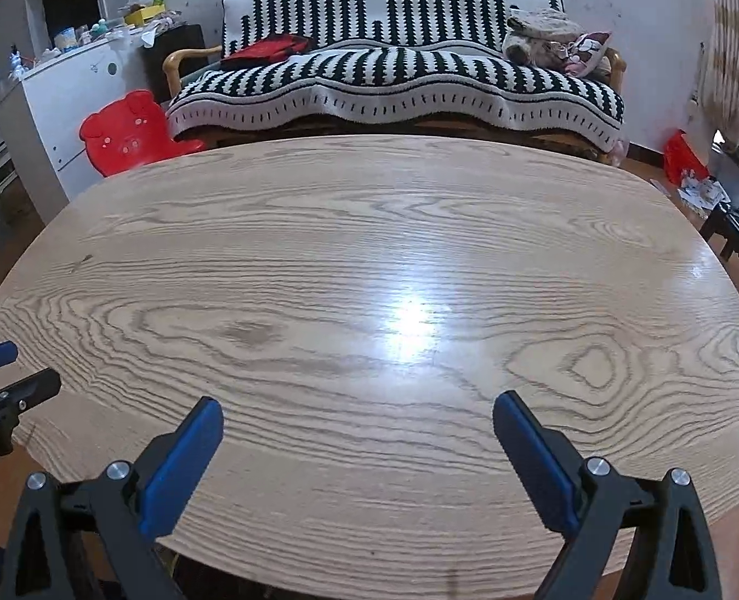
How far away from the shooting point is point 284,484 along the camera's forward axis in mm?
171

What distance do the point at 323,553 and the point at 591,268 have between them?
31.8 cm

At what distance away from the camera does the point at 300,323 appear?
0.821ft

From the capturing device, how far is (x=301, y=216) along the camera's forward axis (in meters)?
0.344

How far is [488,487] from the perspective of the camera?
16.2cm

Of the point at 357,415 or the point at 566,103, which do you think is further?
the point at 566,103

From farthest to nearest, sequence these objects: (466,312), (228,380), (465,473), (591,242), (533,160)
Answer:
1. (533,160)
2. (591,242)
3. (466,312)
4. (228,380)
5. (465,473)

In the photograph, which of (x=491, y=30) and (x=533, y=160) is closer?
(x=533, y=160)

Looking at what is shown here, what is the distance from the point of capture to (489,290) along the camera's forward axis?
261mm

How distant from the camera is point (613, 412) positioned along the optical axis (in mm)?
180

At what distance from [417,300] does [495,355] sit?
0.074 m

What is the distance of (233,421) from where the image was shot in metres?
0.198

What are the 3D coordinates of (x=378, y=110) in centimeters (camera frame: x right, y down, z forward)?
(3.1, -57.9, 91.9)

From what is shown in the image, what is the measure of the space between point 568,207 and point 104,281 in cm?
55.4

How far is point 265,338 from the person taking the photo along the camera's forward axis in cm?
24.2

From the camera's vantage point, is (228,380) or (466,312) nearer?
(228,380)

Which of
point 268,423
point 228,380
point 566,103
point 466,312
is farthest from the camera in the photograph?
point 566,103

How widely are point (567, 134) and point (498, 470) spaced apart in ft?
3.634

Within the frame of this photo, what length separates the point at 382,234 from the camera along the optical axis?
0.314m

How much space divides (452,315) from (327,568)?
19.0 cm

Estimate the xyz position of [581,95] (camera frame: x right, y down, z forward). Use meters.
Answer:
(0.683, -0.653, 0.768)

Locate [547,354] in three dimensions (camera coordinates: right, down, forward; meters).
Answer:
(0.129, 0.039, 0.218)

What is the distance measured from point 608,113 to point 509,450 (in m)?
1.212
